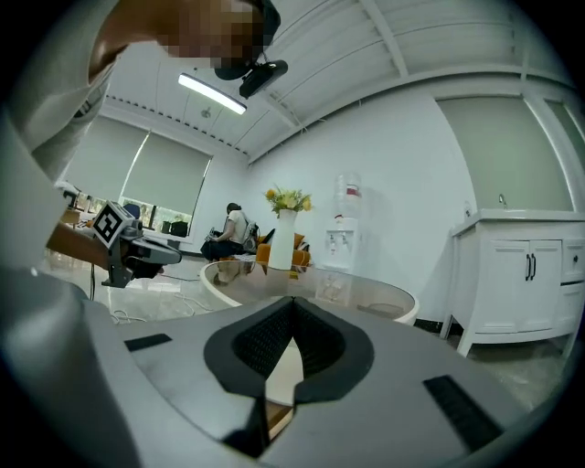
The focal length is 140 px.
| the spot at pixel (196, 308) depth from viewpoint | 31 in |
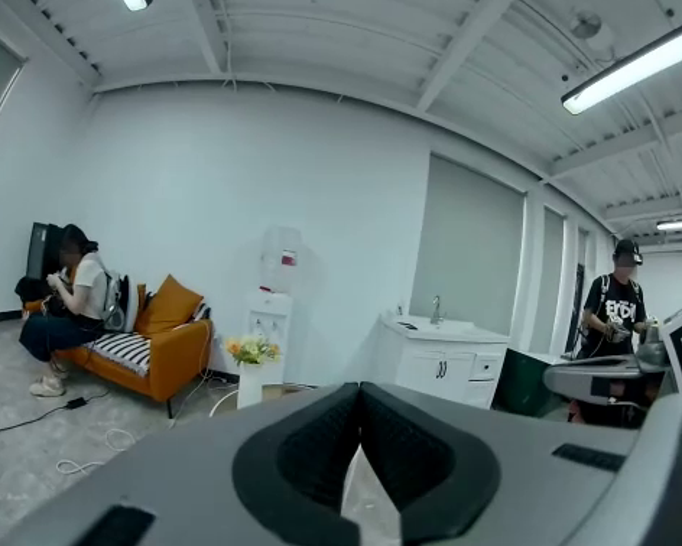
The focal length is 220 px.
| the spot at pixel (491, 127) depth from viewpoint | 69 in |
